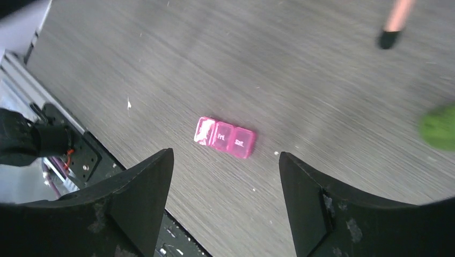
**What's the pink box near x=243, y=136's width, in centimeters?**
3.0 centimeters.

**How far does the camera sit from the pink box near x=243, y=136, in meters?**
0.315 meters.

